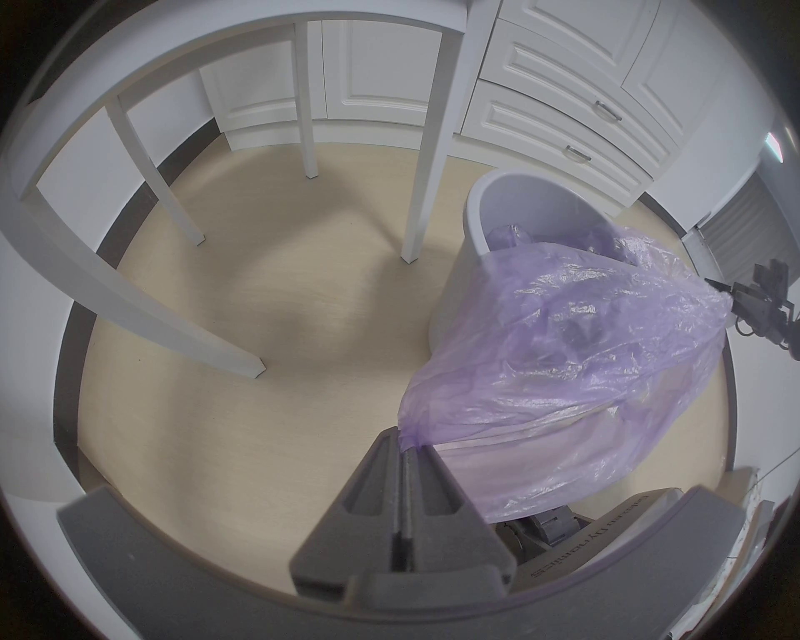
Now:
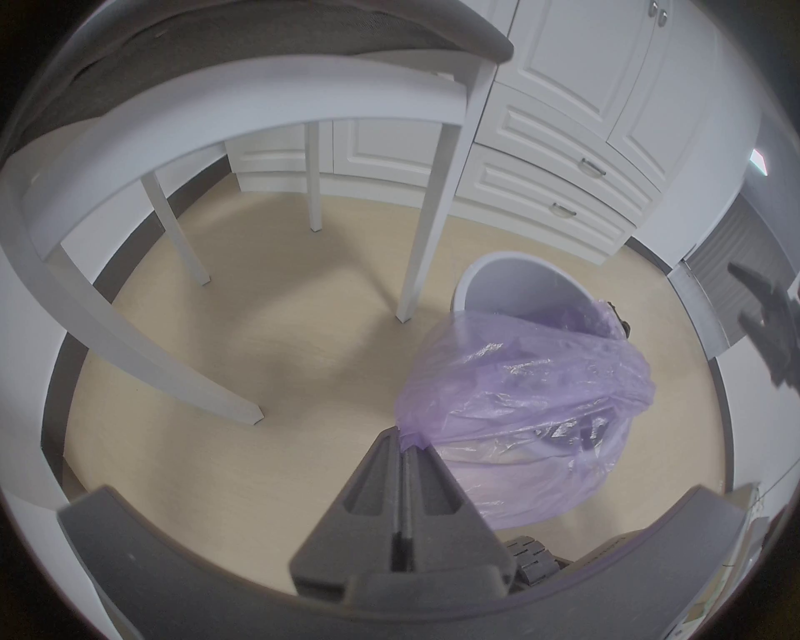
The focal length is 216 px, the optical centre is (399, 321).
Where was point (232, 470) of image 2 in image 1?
[237, 428]
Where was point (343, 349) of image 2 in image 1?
[346, 293]
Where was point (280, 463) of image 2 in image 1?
[285, 416]
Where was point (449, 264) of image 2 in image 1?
[457, 205]
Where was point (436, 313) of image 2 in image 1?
[445, 253]
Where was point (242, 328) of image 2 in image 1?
[240, 282]
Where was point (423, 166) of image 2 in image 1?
[421, 103]
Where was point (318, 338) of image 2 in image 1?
[319, 284]
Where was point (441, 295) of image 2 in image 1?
[448, 235]
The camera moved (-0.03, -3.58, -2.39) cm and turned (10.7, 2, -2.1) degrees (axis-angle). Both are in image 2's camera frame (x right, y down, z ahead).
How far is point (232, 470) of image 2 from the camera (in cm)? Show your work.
In image 1: (237, 428)
Lens distortion: too large to triangulate
Estimated depth ≈ 24.5 cm
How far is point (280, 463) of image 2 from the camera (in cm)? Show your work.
In image 1: (285, 416)
Lens distortion: too large to triangulate
Estimated depth ≈ 27.0 cm
